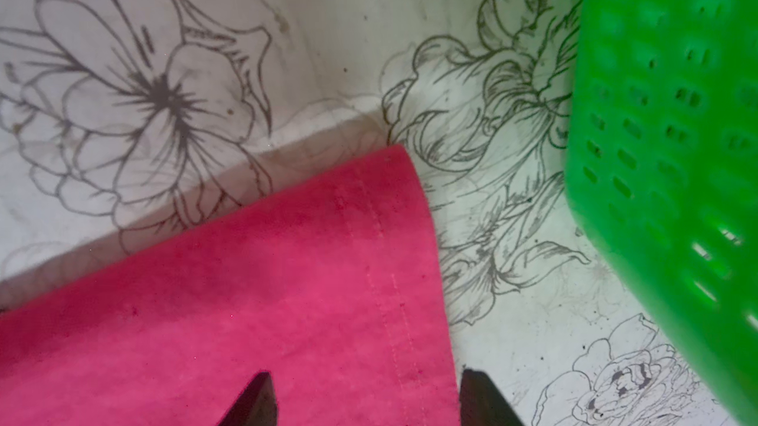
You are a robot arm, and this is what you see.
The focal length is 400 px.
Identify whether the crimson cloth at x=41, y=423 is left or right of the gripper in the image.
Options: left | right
left

